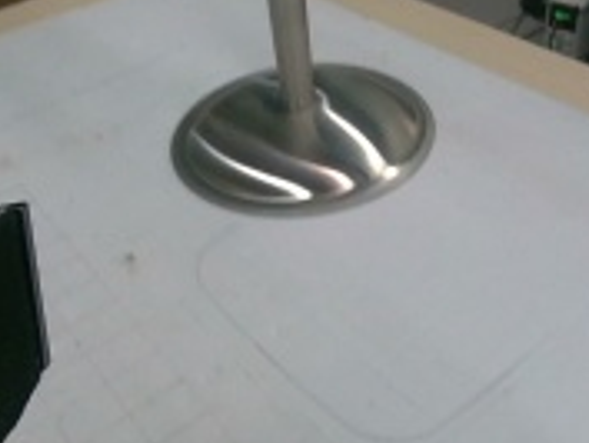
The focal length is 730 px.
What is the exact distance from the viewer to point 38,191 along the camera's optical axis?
39.6cm

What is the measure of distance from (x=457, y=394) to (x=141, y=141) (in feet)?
0.793

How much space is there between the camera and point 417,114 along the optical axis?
40.4 centimetres

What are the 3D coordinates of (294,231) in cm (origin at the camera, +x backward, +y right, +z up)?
(-34.7, 0.0, -0.5)

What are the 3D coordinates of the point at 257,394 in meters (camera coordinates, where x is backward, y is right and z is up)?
(-0.277, -0.014, -0.065)

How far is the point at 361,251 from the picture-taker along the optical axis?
1.086ft

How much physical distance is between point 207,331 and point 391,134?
0.497ft

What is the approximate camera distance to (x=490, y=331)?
28.7 centimetres

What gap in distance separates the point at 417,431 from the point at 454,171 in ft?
0.508

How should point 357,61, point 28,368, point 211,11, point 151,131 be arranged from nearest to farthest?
point 28,368
point 151,131
point 357,61
point 211,11

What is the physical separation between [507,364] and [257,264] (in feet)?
0.388

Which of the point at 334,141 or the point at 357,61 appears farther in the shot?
the point at 357,61

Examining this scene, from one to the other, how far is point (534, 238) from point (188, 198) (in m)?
0.172

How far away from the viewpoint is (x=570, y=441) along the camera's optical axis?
9.75 inches

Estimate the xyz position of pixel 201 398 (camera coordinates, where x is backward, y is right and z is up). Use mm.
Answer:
(-279, -35, -67)

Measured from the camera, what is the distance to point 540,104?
15.98 inches

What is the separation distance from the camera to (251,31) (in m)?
0.520

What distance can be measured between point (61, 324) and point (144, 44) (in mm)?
266

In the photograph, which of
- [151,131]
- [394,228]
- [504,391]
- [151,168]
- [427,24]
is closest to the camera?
[504,391]

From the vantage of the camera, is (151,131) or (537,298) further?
(151,131)

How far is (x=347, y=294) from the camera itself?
31.1cm

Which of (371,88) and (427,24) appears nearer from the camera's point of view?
(371,88)

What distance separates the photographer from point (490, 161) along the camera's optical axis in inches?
14.59
